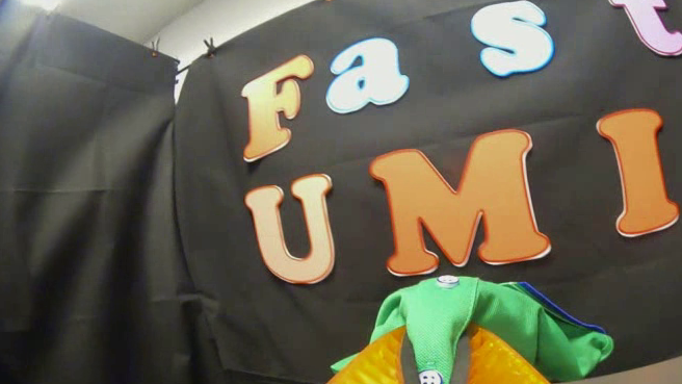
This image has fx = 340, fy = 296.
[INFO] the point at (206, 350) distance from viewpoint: 99 cm.
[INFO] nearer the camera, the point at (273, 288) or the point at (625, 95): The point at (625, 95).
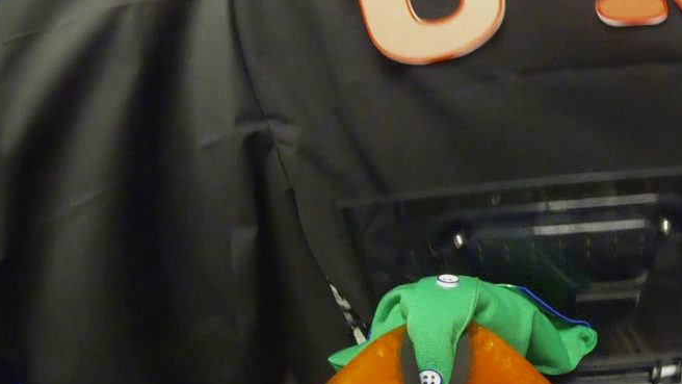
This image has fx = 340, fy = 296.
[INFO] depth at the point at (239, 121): 74 cm.
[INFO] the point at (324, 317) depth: 82 cm.
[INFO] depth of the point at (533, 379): 8 cm.
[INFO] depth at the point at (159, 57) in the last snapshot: 64 cm.
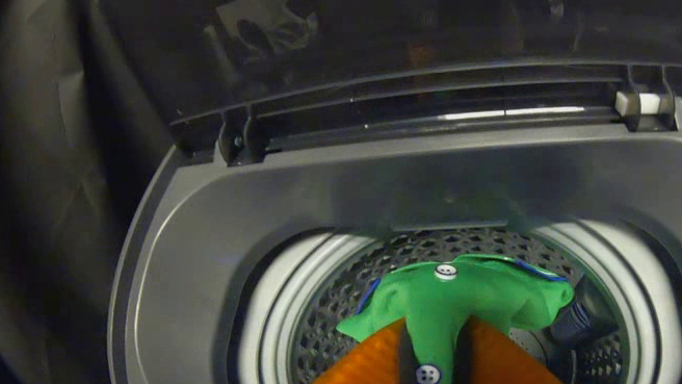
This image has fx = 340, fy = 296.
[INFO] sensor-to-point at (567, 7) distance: 10 cm.
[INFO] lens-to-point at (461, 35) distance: 13 cm.
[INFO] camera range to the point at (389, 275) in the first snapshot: 79 cm.
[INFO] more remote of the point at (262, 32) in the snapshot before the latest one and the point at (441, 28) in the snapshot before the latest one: The point at (262, 32) in the snapshot before the latest one.
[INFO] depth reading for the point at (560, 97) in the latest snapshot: 14 cm.
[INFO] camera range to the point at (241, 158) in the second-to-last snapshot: 72 cm.
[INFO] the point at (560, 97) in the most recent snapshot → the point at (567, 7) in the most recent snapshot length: 5 cm.
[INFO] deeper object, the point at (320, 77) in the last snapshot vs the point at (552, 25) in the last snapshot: The point at (320, 77) in the last snapshot.
